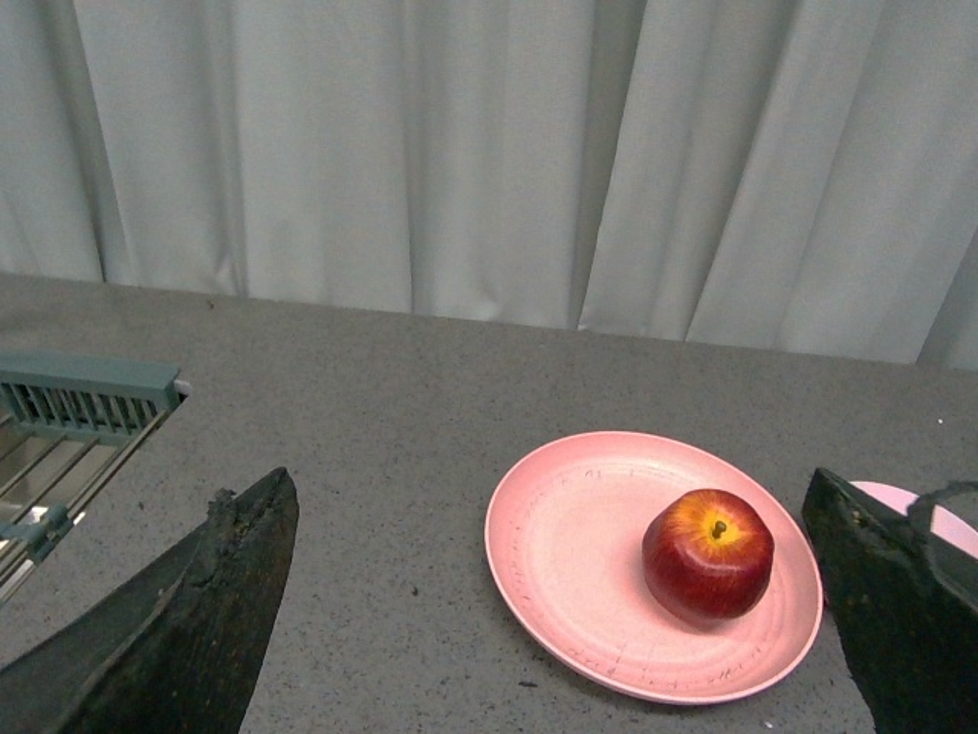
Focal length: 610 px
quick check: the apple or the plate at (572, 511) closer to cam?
Checking the apple against the plate at (572, 511), the one with less depth is the apple.

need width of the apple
To fit around the apple, the fingers should spread 8.2 cm.

